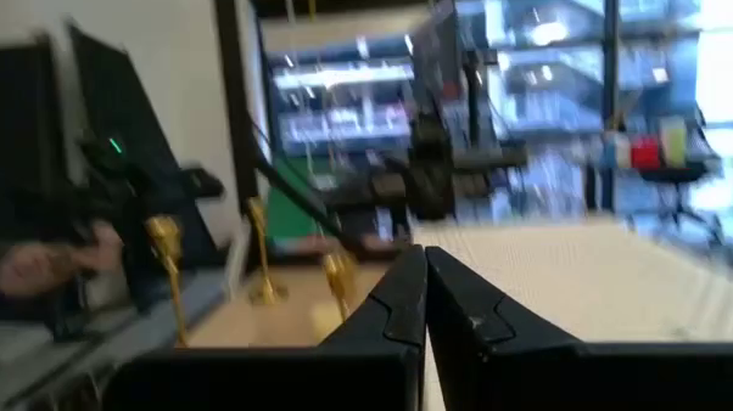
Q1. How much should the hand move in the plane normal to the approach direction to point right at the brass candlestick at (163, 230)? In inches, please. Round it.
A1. left by 10 inches, down by 5 inches

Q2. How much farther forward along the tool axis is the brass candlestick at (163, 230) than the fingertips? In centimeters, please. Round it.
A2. around 26 centimeters

